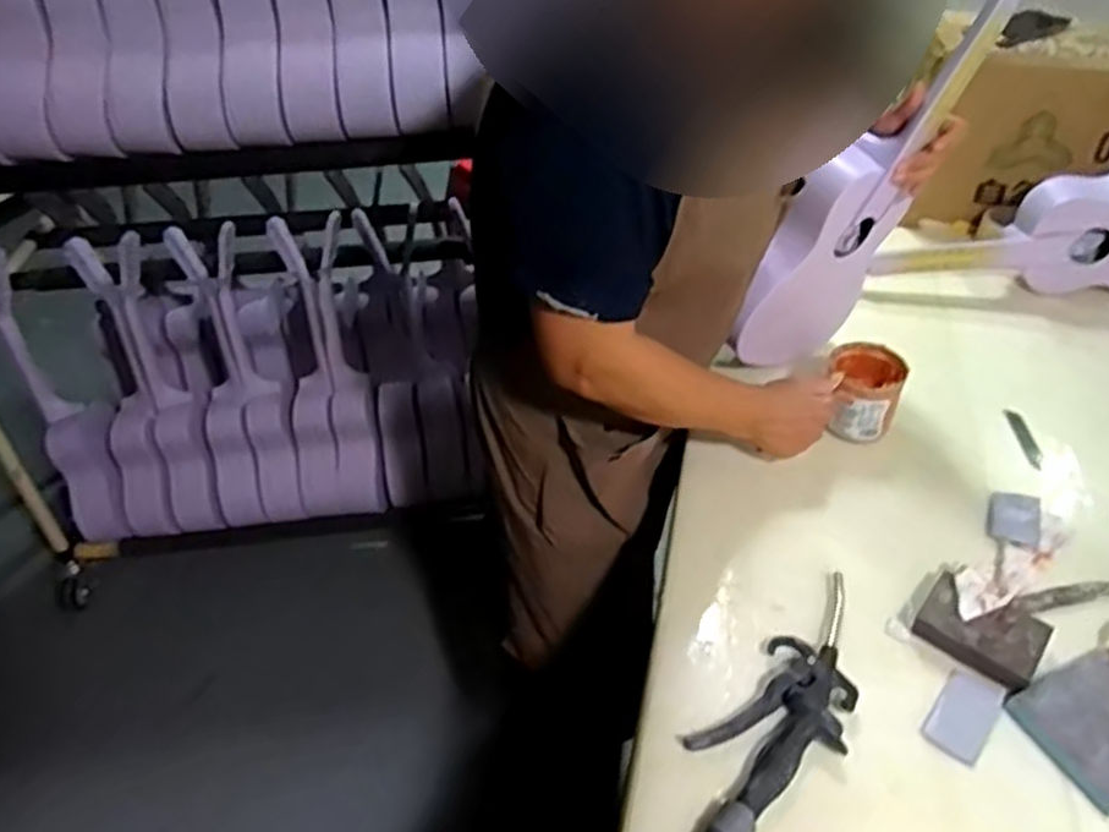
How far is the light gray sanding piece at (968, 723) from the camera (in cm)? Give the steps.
Edge pixels: (985, 677), (943, 752)
Real span ≈ 7.0 cm
Span in the image = √((985 - 943)² + (752 - 677)²) = 86 px
Focal length ≈ 820 px
Depth = focal length × real span / span in the image = 820 × 7.0 / 86 = 66.7 cm
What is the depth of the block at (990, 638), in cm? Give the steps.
Edge pixels: (923, 599), (1039, 663)
Real span ≈ 11.5 cm
Span in the image = √((1039 - 923)² + (663 - 599)²) = 132 px
Depth = focal length × real span / span in the image = 820 × 11.5 / 132 = 71.4 cm
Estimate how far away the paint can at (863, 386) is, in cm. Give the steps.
Edge pixels: (867, 341), (867, 443)
Real span ≈ 11.5 cm
Span in the image = 443 - 341 = 102 px
Depth = focal length × real span / span in the image = 820 × 11.5 / 102 = 92.5 cm
